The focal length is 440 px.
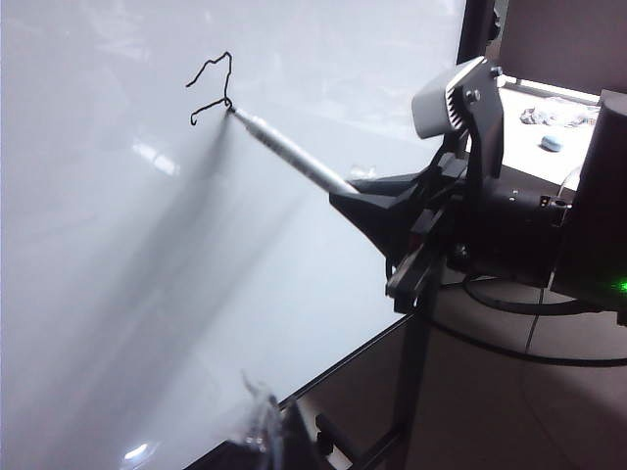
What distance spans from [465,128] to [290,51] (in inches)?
7.40

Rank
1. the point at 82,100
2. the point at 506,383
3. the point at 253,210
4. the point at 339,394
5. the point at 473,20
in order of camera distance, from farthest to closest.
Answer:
the point at 506,383 > the point at 339,394 > the point at 473,20 > the point at 253,210 > the point at 82,100

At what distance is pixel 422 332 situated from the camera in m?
0.770

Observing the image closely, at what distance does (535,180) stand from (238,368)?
819mm

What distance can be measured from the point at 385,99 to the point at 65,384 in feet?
1.303

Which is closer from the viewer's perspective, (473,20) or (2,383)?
(2,383)

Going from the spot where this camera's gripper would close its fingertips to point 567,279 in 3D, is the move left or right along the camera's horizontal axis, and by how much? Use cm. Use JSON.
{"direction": "right", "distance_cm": 14.7}

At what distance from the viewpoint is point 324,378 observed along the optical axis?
623 millimetres

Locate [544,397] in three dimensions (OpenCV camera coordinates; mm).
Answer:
(689, 499, 1385)

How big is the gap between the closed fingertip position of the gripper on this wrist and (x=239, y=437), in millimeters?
502

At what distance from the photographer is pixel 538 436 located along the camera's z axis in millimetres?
1268

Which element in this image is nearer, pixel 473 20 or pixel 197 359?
pixel 197 359

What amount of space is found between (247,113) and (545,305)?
10.30 inches

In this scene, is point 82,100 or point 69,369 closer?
point 82,100

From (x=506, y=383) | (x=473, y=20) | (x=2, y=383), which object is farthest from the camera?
(x=506, y=383)

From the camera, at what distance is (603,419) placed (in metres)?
1.312

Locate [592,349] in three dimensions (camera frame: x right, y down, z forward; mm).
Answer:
(936, 391, 1547)

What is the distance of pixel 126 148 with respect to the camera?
31.1cm

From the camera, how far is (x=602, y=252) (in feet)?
0.763

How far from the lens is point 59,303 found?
322 mm

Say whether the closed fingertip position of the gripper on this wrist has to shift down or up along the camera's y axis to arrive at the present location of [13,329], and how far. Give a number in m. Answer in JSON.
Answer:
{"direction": "down", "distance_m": 0.026}

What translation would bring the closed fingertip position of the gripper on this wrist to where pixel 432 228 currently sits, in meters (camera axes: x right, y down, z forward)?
(0.077, -0.043, 0.177)

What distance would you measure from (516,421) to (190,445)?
113.6cm

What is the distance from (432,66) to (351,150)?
144 millimetres

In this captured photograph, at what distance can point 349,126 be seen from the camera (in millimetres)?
455

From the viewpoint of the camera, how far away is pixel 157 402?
0.427 meters

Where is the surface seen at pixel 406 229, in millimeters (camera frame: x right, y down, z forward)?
(56, -4, 293)
